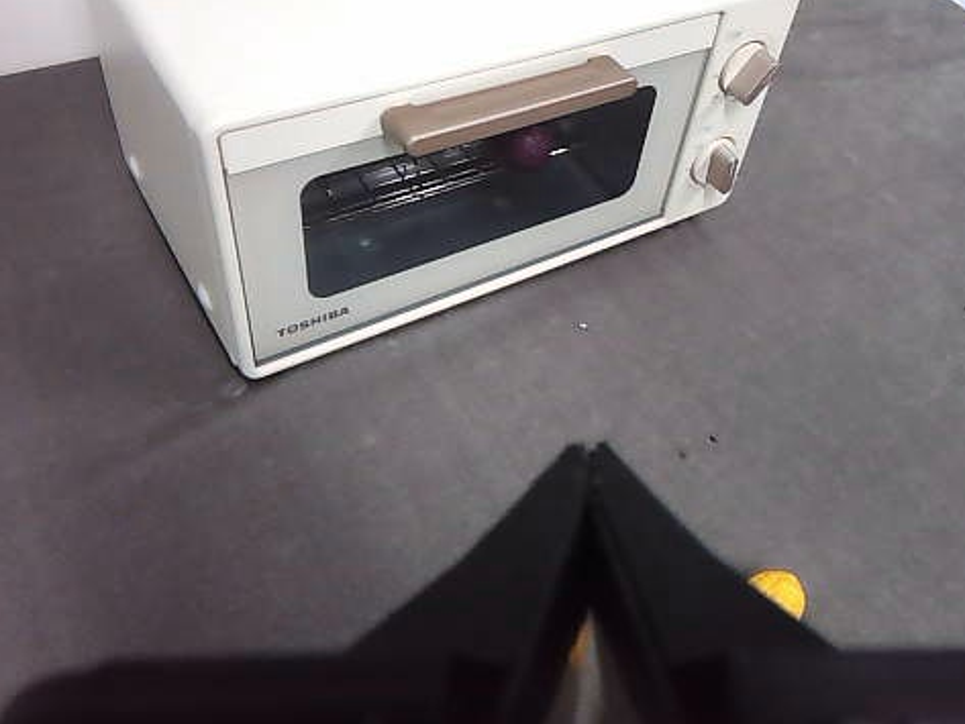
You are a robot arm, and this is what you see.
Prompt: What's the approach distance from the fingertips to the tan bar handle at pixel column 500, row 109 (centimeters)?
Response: Roughly 34.5 cm.

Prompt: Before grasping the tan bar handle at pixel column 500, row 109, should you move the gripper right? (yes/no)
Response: no

